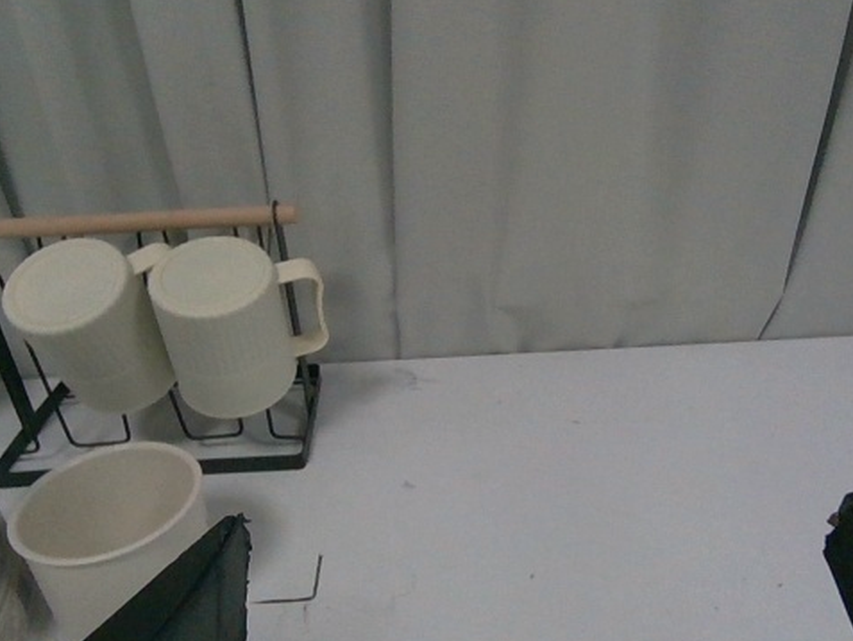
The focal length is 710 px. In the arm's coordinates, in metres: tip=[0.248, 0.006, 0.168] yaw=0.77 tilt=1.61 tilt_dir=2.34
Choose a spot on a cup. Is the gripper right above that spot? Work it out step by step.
Cup: at (104, 511)
Where the gripper would land: below the image
Offset right in the image ≈ -0.219 m
Offset up in the image ≈ 0.245 m
Image right, in the arm's axes = (cos(yaw), sin(yaw)) = (cos(0.77), sin(0.77)) = (0.718, 0.696)
Image up, in the arm's axes = (-sin(yaw), cos(yaw)) = (-0.696, 0.718)
Move = offset right · image right + offset up · image up = -0.219 · (0.718, 0.696) + 0.245 · (-0.696, 0.718) = (-0.328, 0.023) m
Target = tip + move = (0.248, 0.006) + (-0.328, 0.023) = (-0.080, 0.029) m
Length of the move = √((-0.328)² + 0.023²) = 0.329 m
Lined up (within 0.02 m)? 0.329 ≥ 0.02, so no
